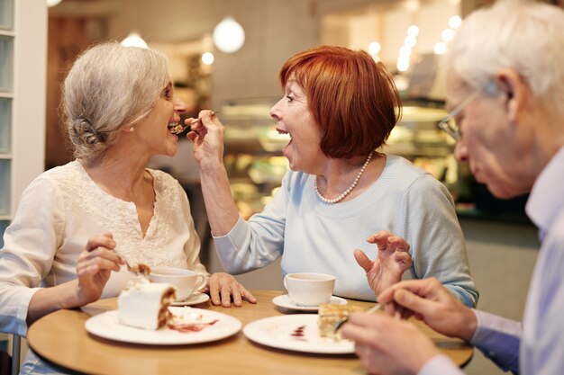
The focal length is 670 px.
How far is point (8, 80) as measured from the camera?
2.92 m

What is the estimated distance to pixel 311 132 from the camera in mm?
2266

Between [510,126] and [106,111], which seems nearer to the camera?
[510,126]

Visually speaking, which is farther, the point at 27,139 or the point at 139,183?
the point at 27,139

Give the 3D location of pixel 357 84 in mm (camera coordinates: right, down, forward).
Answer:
(246, -338, 2180)

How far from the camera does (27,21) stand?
114 inches

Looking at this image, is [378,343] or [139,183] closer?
[378,343]

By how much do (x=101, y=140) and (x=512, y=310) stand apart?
3.14 m

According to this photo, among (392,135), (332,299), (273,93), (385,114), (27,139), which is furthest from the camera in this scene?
(273,93)

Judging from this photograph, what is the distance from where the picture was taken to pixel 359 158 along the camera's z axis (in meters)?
2.29

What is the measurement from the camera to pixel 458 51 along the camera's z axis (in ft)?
4.31

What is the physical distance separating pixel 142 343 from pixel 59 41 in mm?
10782

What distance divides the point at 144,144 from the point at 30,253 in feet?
1.72

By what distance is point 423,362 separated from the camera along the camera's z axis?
117 cm

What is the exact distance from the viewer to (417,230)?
2.05 metres

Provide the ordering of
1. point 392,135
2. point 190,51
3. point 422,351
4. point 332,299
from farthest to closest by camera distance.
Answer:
point 190,51 → point 392,135 → point 332,299 → point 422,351

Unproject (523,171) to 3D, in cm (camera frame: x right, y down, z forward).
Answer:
(46, -3, 127)

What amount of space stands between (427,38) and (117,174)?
19.8ft

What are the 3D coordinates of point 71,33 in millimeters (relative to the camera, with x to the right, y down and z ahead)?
(-3562, -2608, 11305)

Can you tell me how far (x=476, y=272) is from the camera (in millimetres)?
4484

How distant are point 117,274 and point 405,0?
5.47 meters

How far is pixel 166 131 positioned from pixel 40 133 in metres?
0.95

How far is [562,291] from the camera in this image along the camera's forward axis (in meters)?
1.04
